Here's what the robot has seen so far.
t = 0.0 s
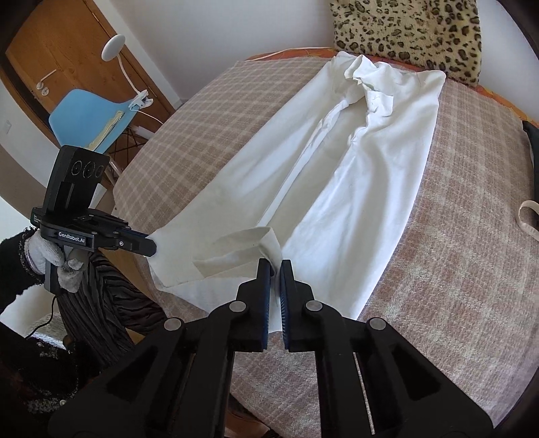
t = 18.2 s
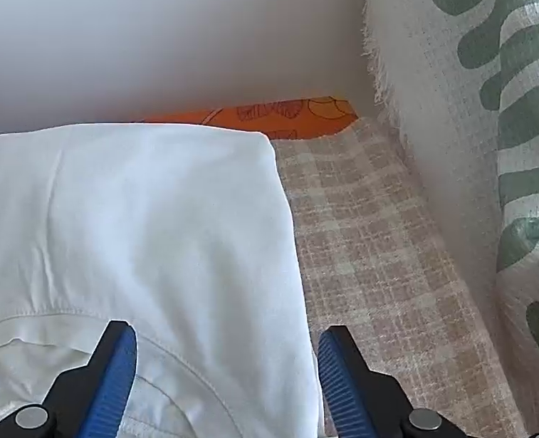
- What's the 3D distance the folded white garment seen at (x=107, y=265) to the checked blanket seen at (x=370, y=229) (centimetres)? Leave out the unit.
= 20.9
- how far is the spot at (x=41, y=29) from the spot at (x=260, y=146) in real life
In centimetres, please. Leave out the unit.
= 33.7
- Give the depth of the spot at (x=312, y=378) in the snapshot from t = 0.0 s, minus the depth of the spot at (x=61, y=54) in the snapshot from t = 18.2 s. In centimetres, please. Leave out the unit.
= -30.6
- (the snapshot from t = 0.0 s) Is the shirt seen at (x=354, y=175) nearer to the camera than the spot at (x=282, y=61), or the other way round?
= shirt seen at (x=354, y=175)
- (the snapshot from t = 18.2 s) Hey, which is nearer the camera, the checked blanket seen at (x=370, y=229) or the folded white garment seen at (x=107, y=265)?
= folded white garment
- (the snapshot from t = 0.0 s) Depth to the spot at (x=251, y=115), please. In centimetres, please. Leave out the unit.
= 33.2
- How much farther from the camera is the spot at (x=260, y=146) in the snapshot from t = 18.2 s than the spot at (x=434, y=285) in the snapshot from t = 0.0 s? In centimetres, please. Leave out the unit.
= 11.7
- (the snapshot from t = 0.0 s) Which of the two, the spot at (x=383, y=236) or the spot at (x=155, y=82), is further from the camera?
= spot at (x=155, y=82)
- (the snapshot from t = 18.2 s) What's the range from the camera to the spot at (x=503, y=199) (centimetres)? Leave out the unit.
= 30.5
